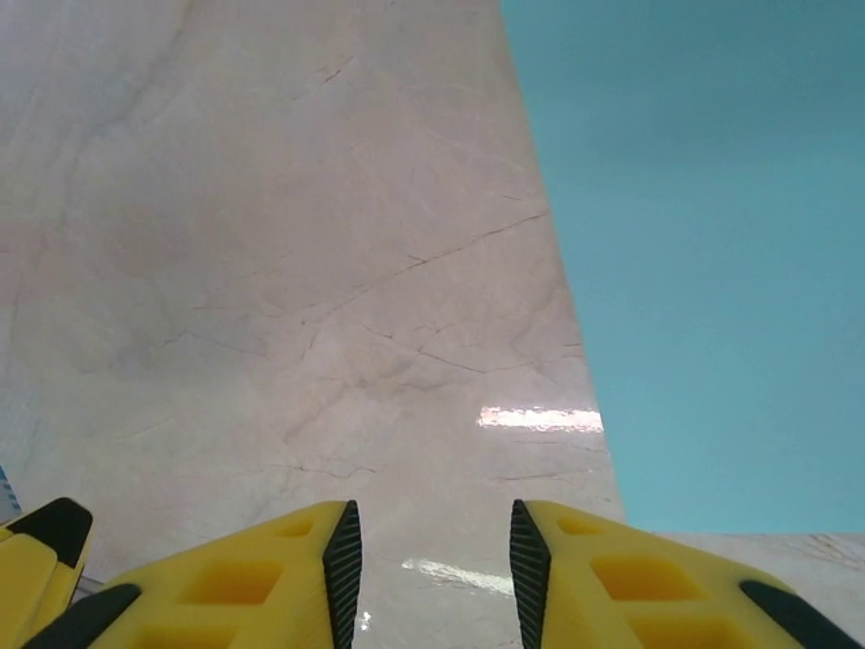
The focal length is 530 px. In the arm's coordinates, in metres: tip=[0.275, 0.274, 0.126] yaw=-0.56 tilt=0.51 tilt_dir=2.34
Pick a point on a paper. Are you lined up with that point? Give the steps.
Paper: pixel (703, 258)
Where the gripper would land: (590, 327)
Gap right in the picture ≈ 0.032 m
Gap up in the picture ≈ 0.028 m
Picture right, in the arm's axes = (cos(yaw), sin(yaw)) = (cos(-0.56), sin(-0.56)) = (0.847, -0.531)
Picture up, in the arm's axes = (-sin(yaw), cos(yaw)) = (0.531, 0.847)
Move = gap right × picture right + gap up × picture up = 0.032 × (0.847, -0.531) + 0.028 × (0.531, 0.847) = (0.042, 0.007) m
New position = tip + move = (0.275, 0.274) + (0.042, 0.007) = (0.317, 0.281) m
Length of the move = √(0.042² + 0.007²) = 0.043 m
Lined up (within 0.02 m)? 0.043 ≥ 0.02, so no
